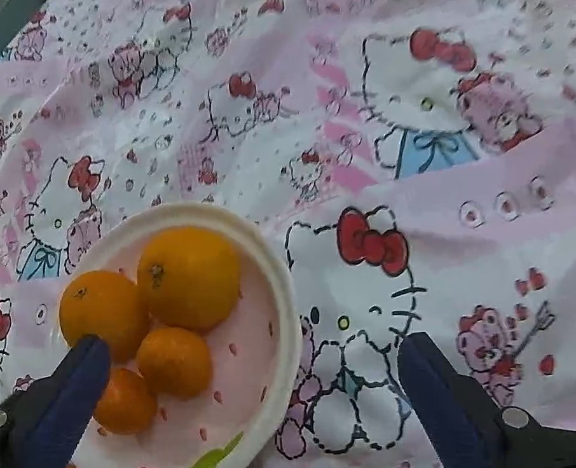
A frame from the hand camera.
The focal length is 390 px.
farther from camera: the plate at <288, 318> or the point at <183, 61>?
the point at <183, 61>
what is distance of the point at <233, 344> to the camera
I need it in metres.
0.231m
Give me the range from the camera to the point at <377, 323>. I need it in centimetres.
19.2cm
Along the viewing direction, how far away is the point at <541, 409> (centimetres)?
15.1cm
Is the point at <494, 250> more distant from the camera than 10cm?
yes
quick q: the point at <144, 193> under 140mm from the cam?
no
